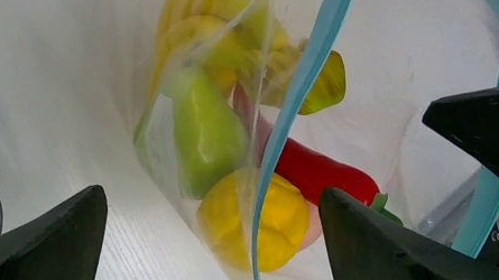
am I lined up on the yellow fruit seen at [285, 210] to within 4 centimetres
a) No
b) Yes
a

Along the approach direction, how far is the yellow fruit seen at [285, 210] past the fingertips?
a) 3.5 centimetres
b) 5.0 centimetres
b

